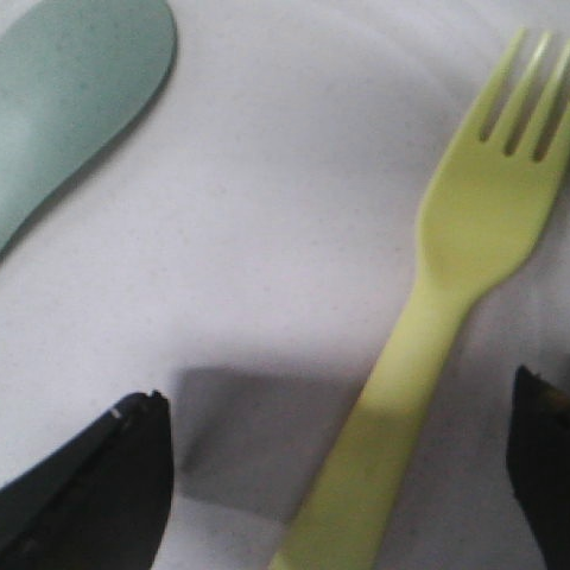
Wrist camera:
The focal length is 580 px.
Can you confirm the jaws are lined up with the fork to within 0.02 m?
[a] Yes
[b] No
[b] No
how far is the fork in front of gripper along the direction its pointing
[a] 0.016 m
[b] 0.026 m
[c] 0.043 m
[b] 0.026 m
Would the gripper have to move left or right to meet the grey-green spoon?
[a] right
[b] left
[b] left
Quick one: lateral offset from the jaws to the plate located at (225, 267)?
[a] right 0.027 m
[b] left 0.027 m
[b] left 0.027 m
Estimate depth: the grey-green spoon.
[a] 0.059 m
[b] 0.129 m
[b] 0.129 m
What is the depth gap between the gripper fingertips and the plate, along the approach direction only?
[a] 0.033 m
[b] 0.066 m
[a] 0.033 m
